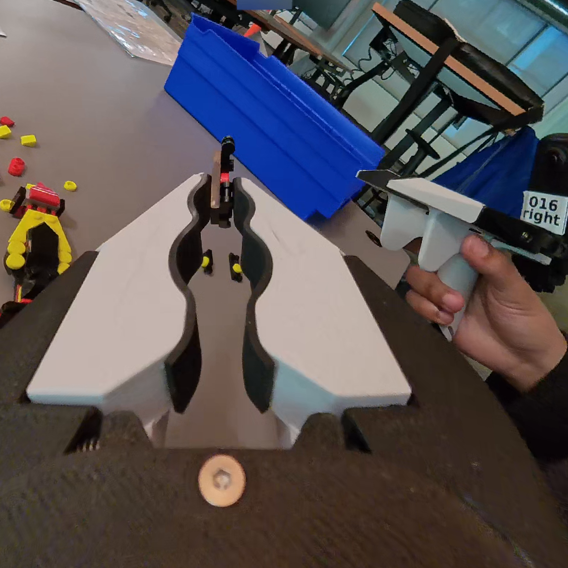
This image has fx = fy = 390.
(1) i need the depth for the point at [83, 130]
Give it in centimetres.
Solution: 30.1 centimetres.
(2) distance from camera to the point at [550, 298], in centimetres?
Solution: 411.1 centimetres.
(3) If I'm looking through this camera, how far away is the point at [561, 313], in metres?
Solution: 4.106 metres.
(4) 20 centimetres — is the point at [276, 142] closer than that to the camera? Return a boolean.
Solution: False
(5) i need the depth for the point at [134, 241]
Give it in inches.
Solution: 3.7 inches.
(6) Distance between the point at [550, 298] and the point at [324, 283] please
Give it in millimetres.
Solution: 4695 millimetres.
